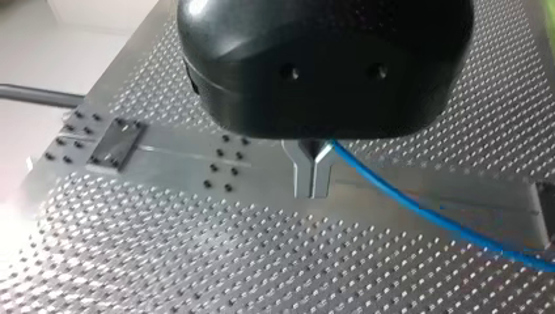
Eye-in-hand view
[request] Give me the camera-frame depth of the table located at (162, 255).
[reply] approximately 19.3 inches
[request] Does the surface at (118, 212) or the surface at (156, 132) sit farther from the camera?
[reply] the surface at (156, 132)
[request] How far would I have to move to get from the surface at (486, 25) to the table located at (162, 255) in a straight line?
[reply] approximately 29.8 inches
